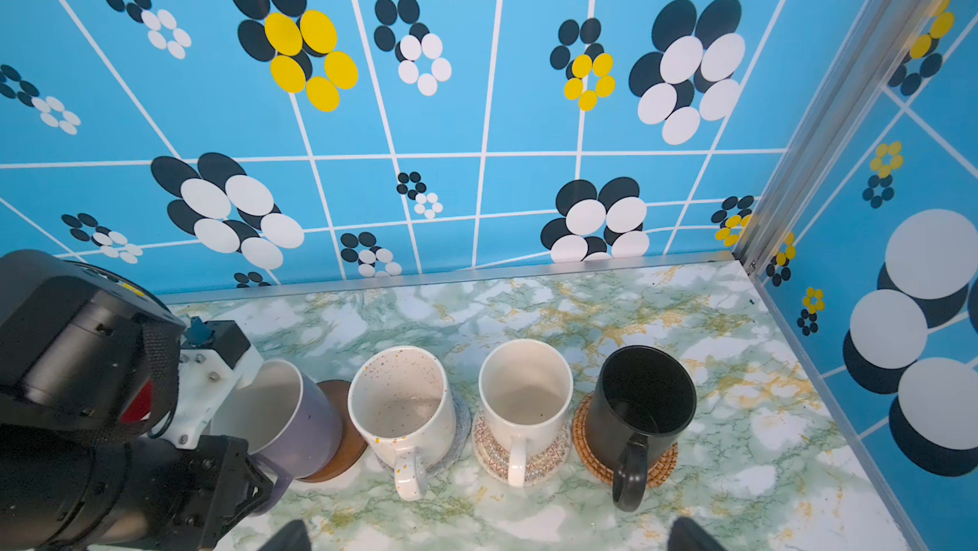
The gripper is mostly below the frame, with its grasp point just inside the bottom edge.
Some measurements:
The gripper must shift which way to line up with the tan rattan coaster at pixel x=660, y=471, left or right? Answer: right
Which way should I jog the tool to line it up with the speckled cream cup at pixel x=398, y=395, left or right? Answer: left
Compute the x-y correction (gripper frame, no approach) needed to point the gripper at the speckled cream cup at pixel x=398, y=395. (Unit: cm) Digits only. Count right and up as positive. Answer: [-9.1, -16.9]
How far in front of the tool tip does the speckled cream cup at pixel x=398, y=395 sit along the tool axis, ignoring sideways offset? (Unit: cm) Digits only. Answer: 28.2
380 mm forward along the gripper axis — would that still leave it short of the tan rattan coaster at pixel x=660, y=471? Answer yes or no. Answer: no
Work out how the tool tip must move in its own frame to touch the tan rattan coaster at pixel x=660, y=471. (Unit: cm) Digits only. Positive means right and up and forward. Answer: [18.0, -20.8, 22.1]
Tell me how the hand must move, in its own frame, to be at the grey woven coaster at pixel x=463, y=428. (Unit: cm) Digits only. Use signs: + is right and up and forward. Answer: [-1.9, -19.9, 26.7]
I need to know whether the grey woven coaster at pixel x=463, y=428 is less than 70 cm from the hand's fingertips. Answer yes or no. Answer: yes
